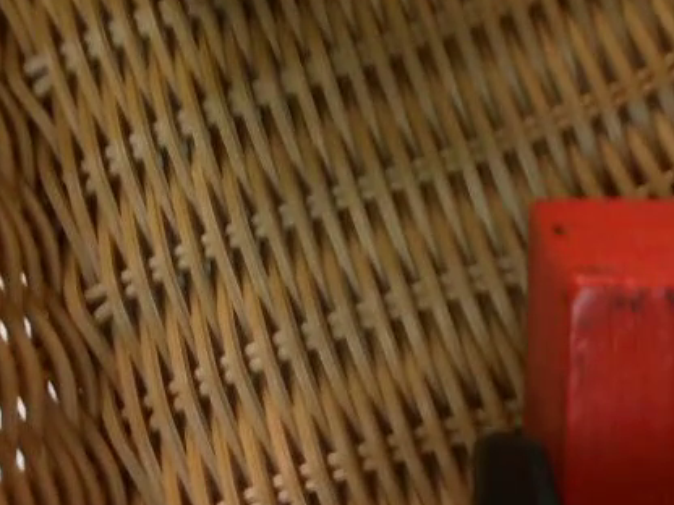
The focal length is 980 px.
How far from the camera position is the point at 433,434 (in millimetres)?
172

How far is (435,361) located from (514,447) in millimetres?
64

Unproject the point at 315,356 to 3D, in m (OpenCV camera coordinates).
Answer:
(-0.004, 0.019, 0.180)

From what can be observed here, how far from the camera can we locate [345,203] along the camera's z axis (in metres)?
0.18

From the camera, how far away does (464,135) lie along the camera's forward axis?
0.598 ft

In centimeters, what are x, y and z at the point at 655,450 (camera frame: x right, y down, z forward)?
(3.3, 2.0, 10.1)

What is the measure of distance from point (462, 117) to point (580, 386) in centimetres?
9.1

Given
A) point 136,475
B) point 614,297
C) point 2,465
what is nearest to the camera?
point 614,297

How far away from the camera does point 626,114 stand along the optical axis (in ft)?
0.58

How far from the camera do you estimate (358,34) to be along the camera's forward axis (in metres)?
0.19

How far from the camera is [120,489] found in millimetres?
177

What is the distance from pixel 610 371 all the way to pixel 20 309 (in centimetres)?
11.3

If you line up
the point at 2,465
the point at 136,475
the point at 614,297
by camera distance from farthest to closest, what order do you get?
the point at 136,475, the point at 2,465, the point at 614,297

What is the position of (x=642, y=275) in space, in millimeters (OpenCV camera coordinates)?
(32, 2, 102)

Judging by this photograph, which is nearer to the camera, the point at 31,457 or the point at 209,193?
the point at 31,457

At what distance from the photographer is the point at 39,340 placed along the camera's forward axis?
178 millimetres

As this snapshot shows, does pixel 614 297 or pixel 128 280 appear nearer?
pixel 614 297

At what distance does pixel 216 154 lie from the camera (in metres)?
0.19

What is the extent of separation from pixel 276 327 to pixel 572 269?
86 millimetres

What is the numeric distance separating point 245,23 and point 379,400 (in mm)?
78

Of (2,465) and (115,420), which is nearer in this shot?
(2,465)

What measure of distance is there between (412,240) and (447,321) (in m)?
0.02

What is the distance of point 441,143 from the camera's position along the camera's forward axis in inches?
7.24
